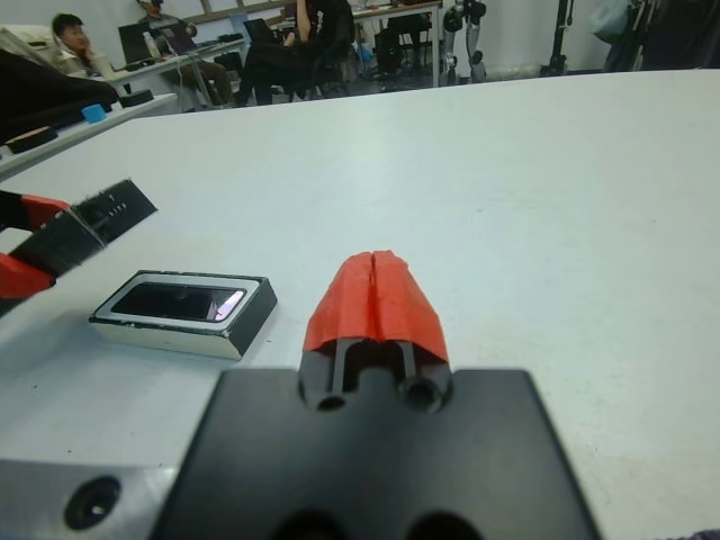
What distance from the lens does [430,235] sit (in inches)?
9.87

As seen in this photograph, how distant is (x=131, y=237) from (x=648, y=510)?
41.6cm

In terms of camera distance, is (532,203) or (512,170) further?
(512,170)

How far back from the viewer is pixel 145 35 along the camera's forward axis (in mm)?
2021

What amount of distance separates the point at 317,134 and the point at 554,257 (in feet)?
1.33

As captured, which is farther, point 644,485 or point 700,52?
point 700,52

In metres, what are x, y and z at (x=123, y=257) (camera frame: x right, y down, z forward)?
(-0.224, -0.031, 0.302)

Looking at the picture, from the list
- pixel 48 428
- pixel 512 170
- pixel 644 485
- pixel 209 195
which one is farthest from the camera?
pixel 209 195

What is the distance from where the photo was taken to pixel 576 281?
192 mm

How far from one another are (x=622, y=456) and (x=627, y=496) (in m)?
0.01

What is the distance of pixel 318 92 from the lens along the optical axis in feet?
8.29

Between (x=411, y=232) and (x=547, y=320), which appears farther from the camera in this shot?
(x=411, y=232)

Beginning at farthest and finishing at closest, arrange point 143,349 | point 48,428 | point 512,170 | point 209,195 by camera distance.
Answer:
point 209,195 → point 512,170 → point 143,349 → point 48,428

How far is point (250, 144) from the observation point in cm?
51.2

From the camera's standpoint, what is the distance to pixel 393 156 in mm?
385

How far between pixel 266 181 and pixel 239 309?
9.73 inches

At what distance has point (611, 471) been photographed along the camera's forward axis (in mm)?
119

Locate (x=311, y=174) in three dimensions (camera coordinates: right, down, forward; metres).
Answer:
(-0.068, -0.133, 0.382)

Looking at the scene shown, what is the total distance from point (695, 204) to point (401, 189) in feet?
0.72

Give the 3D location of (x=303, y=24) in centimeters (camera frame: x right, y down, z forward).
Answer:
(-43.5, -171.5, 213.9)

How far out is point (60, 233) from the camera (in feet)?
0.61

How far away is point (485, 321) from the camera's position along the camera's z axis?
7.12 inches

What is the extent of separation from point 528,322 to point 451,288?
4.7 centimetres
